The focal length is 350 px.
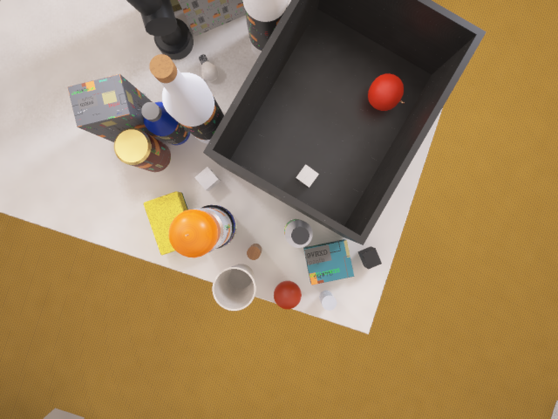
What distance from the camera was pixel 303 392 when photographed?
1.61 meters

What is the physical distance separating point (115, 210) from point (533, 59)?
6.237ft

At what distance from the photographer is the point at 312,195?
0.73 metres

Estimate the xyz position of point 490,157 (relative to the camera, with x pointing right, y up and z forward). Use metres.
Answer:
(0.984, 0.242, 1.615)

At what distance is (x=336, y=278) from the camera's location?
70.3cm

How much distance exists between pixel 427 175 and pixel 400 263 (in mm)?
429

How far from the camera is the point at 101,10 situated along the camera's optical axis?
2.409ft

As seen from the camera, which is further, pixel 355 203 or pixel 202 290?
pixel 202 290

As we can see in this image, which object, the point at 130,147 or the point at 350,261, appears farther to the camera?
the point at 350,261

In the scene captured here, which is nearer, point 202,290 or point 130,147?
point 130,147

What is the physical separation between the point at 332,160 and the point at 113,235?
1.600ft

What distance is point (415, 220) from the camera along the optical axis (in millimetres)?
1613

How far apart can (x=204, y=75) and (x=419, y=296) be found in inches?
54.63

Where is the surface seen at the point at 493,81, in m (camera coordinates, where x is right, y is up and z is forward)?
(1.002, 0.595, 1.617)

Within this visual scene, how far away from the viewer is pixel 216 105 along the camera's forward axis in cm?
60.5

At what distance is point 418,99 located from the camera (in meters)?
0.73

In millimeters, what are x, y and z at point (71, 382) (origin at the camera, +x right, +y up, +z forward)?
(-961, -803, 1610)

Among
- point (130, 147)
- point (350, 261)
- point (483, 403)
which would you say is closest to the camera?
point (130, 147)

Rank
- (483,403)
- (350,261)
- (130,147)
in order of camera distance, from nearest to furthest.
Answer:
(130,147) → (350,261) → (483,403)

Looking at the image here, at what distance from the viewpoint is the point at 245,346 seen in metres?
1.61

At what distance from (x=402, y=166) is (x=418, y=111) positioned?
0.17 m

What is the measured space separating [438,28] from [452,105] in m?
1.17

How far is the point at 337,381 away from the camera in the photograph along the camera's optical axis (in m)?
1.61
